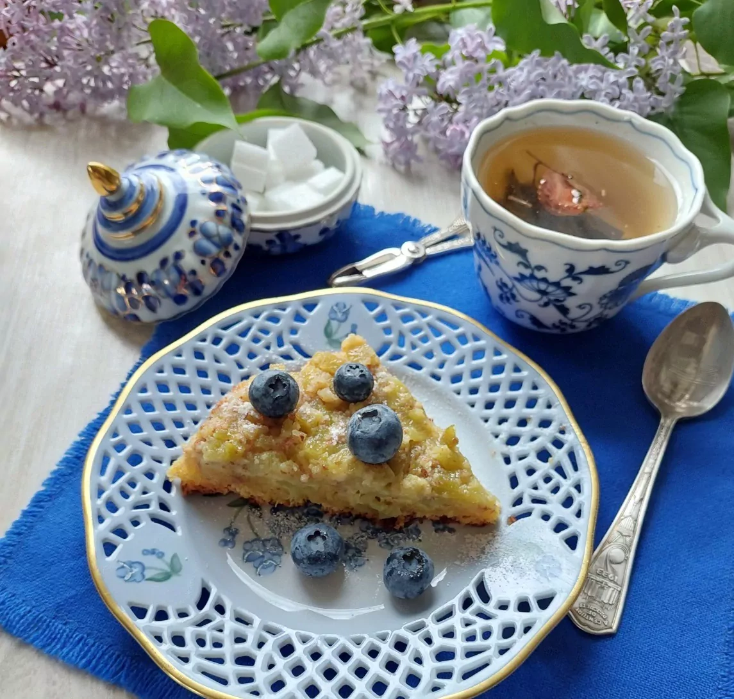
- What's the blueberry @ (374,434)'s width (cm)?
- 2.0 centimeters
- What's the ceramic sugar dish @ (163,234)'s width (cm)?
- 7.5 centimeters
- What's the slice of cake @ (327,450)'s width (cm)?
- 6.3 centimeters
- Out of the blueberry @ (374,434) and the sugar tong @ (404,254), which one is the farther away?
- the sugar tong
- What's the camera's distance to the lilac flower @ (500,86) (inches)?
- 18.6 inches
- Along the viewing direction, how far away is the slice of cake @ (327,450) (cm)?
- 38.5 centimeters
